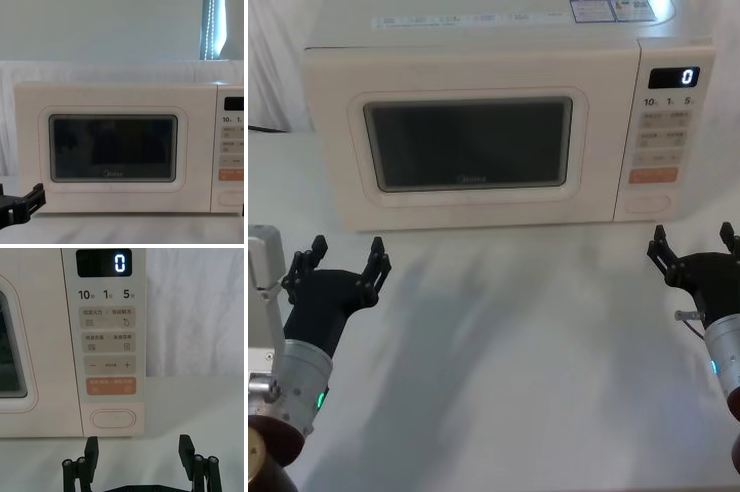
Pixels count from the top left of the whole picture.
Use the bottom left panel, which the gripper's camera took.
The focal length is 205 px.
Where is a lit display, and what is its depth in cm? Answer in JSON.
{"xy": [104, 262], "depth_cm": 19.4}
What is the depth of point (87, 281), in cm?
20.1
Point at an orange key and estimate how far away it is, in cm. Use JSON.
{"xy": [111, 386], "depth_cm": 24.4}
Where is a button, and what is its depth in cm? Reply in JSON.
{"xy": [114, 418], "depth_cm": 26.2}
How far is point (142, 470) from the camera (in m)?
0.239
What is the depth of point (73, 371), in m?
0.237
